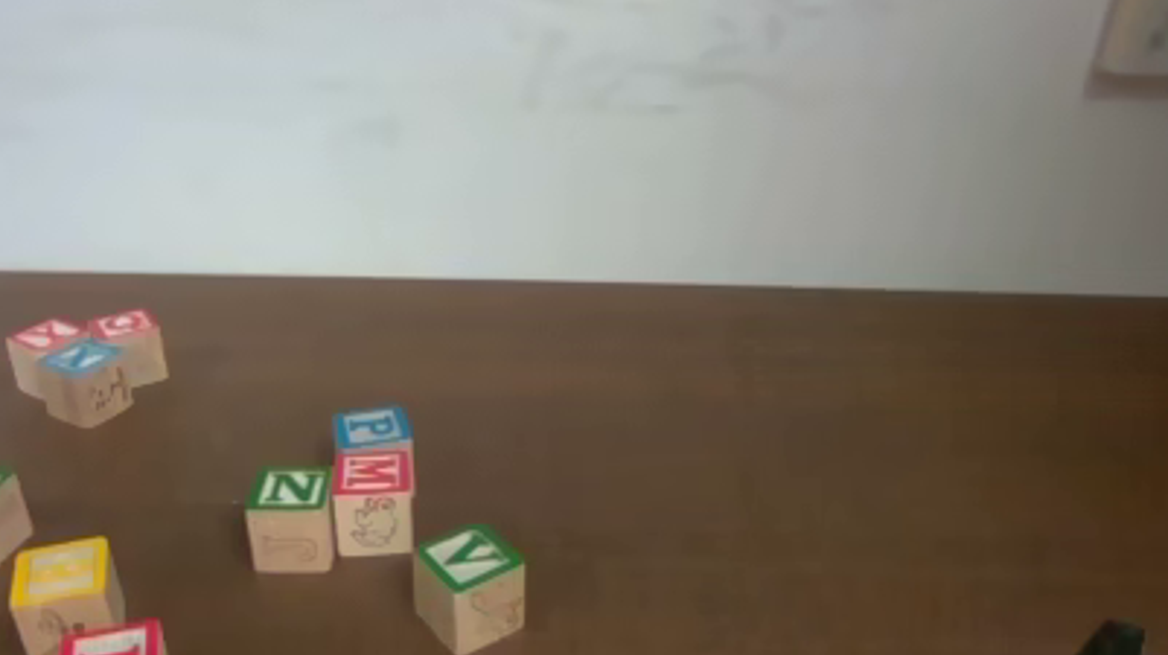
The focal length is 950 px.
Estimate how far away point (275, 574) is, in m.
0.372
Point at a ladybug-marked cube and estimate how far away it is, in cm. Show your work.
Position in the image: (470, 569)
Edge pixels: (468, 528), (468, 653)
Apparent size = 653 - 528 = 125 px
Physical size: about 4.4 cm
Depth = focal length * physical size / apparent size = 950 * 4.4 / 125 = 33.4 cm
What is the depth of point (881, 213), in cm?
59.5
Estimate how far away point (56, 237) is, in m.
0.623
